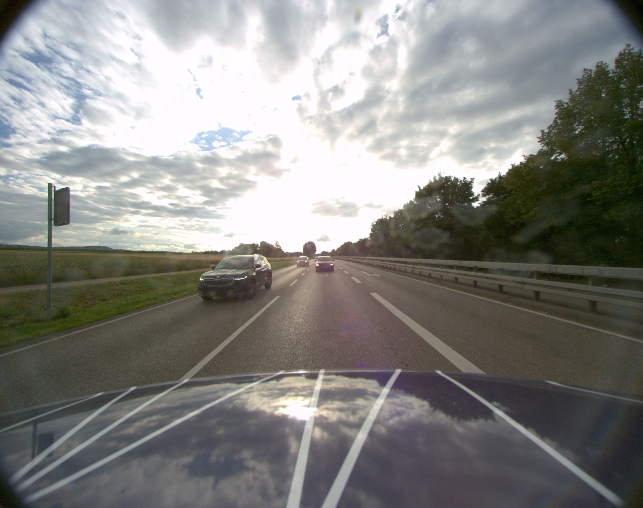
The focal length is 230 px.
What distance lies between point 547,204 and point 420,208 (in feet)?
70.7

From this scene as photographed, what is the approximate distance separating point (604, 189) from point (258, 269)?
18.2 metres

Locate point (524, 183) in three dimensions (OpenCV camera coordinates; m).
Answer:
(13.76, -4.99, 15.43)

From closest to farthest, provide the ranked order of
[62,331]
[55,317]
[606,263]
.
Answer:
[62,331]
[55,317]
[606,263]

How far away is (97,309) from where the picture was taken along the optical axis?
8.32 metres

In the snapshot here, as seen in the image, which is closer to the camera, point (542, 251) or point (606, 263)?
point (606, 263)

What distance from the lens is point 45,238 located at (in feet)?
20.2

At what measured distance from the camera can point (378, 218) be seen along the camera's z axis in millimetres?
68300

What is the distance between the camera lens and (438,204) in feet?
104

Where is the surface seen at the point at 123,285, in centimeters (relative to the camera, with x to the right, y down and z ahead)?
(-1026, 149, 1163)

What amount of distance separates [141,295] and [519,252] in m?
30.0

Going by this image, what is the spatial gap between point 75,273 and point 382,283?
17.7 meters

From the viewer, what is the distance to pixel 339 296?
29.6 feet

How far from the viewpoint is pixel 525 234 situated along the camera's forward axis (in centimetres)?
1913

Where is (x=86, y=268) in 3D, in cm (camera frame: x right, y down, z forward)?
(-1586, 78, 1516)

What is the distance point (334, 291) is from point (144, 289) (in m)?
10.1

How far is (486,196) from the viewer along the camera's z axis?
23.5 meters

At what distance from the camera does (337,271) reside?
21559 millimetres

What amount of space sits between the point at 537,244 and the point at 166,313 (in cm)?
2688

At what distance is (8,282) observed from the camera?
10221 mm

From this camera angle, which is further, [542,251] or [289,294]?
[542,251]

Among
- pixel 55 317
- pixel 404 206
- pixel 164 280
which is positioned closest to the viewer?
pixel 55 317

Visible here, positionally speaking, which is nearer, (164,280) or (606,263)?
(164,280)
